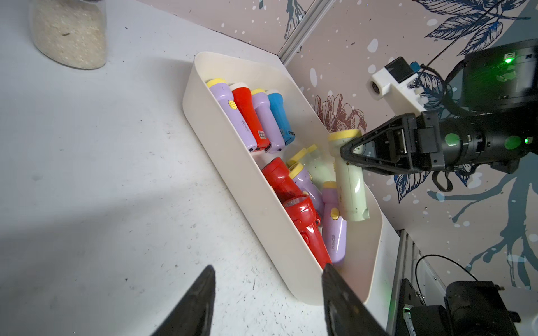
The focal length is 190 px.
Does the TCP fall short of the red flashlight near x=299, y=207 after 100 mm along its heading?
yep
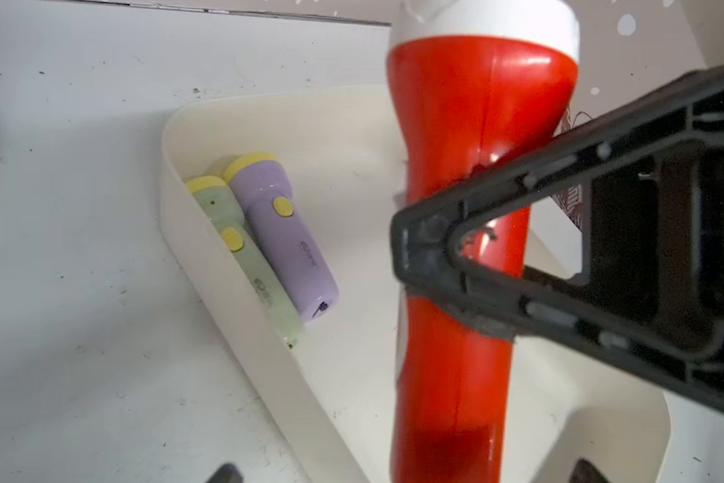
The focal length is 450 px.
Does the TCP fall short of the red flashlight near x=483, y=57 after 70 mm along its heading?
nope
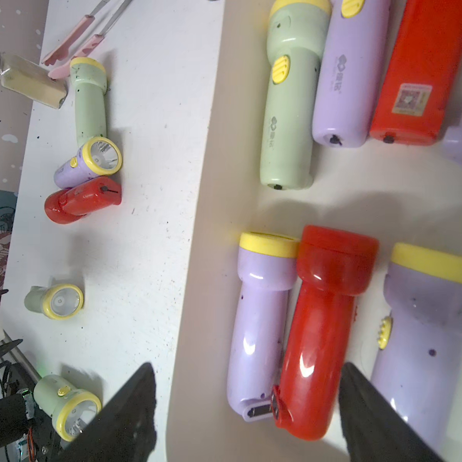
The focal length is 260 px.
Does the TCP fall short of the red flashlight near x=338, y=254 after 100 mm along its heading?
nope
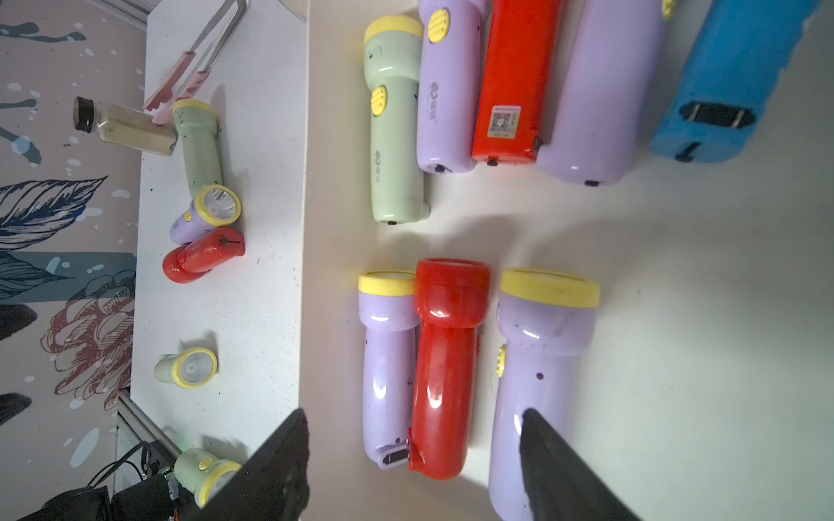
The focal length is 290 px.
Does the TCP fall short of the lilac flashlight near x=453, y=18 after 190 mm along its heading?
nope
